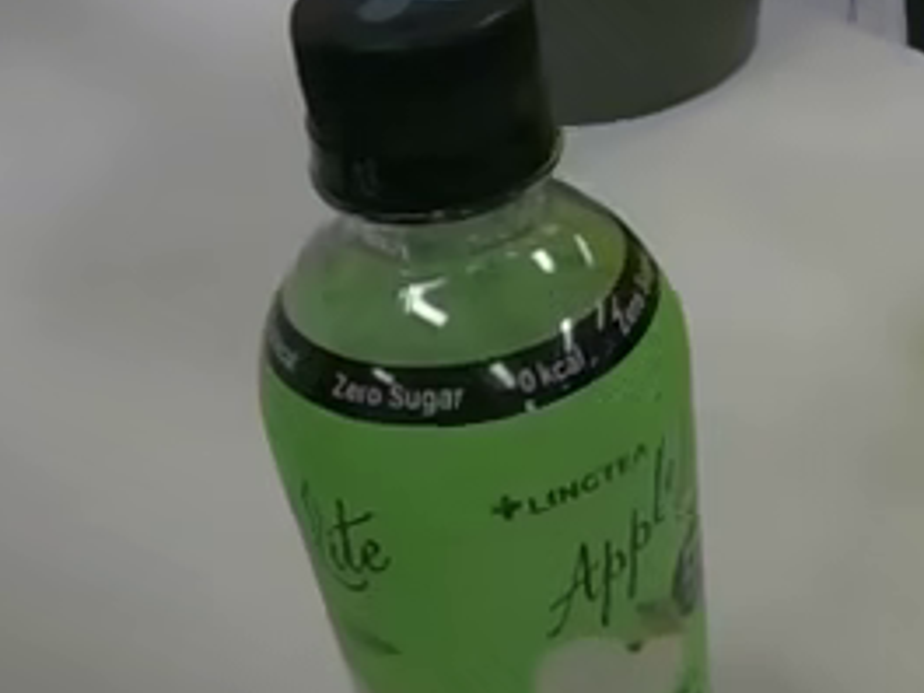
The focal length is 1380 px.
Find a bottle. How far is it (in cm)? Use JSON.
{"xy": [498, 551], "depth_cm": 18.7}
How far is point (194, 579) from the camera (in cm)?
39.0
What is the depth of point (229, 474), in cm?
42.2
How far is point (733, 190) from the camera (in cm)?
51.1
